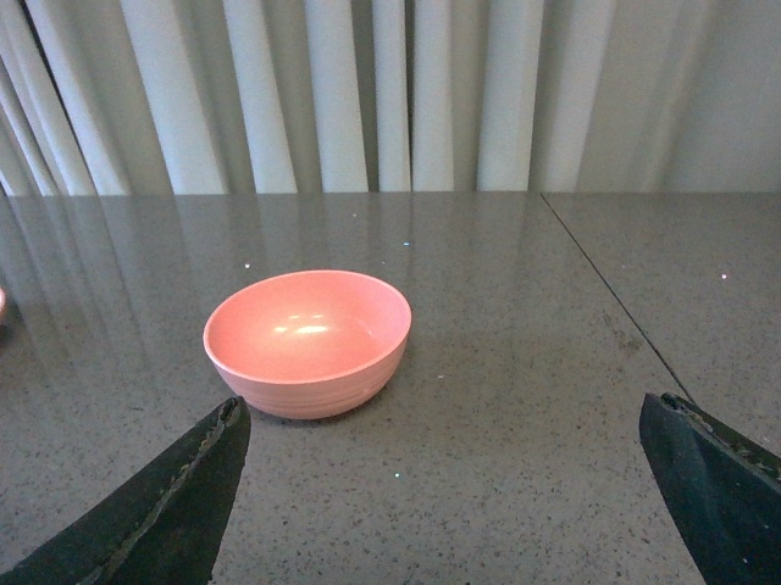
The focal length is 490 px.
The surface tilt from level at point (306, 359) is 7 deg.
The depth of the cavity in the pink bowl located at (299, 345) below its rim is 5.6 centimeters.
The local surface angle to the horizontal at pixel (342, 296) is 82 deg.
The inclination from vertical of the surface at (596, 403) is 90 deg.
